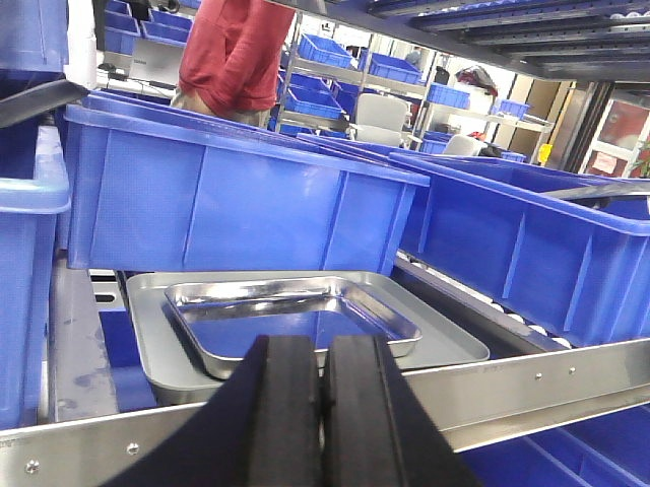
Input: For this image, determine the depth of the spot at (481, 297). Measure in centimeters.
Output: Around 72.9cm.
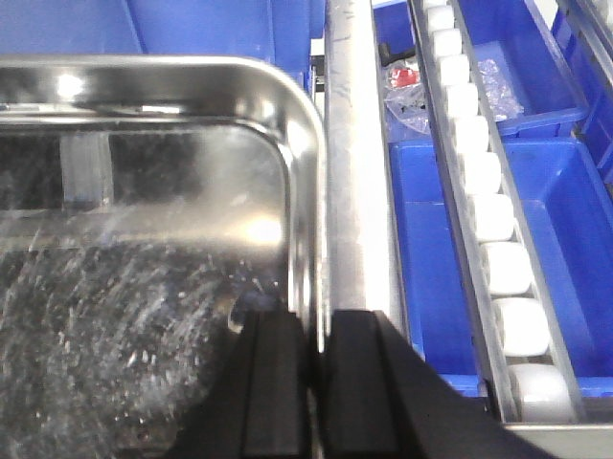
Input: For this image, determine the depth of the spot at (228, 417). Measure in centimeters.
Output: Around 7.9cm.
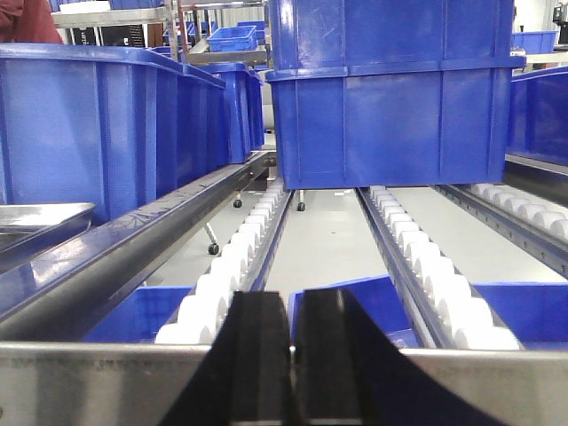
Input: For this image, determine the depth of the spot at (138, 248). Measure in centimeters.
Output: Around 35.6cm.
